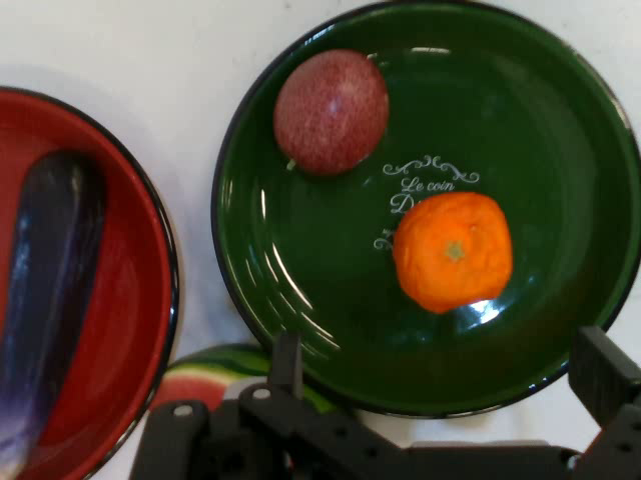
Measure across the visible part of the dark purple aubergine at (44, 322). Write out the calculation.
Actual size ≈ 17.2 cm
Endpoints: (25, 460), (69, 152)
Size in pixels = √((69 - 25)² + (460 - 152)²) = 311 px
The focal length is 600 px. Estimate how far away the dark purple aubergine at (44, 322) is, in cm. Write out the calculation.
Distance from the camera = focal length · actual size / size in pixels = 600 · 17.2 / 311 = 33.2 cm
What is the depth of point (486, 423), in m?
0.332
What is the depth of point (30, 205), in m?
0.331
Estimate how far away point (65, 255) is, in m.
0.327
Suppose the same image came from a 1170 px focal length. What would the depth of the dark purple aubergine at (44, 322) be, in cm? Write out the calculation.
Distance from the camera = focal length · actual size / size in pixels = 1170 · 17.2 / 311 = 64.7 cm
